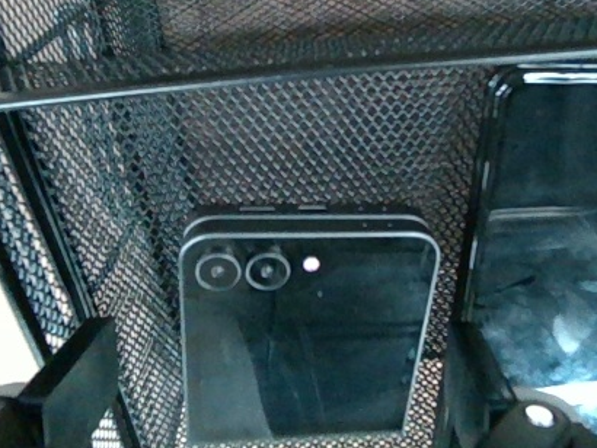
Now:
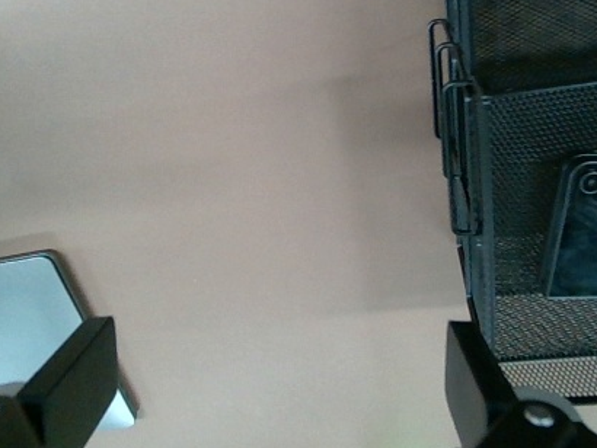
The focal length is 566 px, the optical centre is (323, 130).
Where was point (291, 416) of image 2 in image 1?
out of view
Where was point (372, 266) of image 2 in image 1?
hidden
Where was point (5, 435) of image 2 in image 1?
on the gripper
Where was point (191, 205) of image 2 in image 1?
out of view
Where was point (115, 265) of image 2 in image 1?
out of view
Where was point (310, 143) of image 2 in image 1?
out of view
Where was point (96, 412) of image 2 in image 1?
on the gripper
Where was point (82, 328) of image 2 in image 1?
on the gripper
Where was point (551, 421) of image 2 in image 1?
on the gripper
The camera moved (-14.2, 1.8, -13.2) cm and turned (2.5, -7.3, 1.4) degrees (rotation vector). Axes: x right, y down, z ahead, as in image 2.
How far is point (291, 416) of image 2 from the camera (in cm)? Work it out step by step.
Same point in image 1: out of view, so can't triangulate
Depth ≈ 55.5 cm
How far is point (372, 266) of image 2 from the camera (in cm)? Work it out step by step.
Same point in image 1: hidden, so can't triangulate
Depth ≈ 47.8 cm
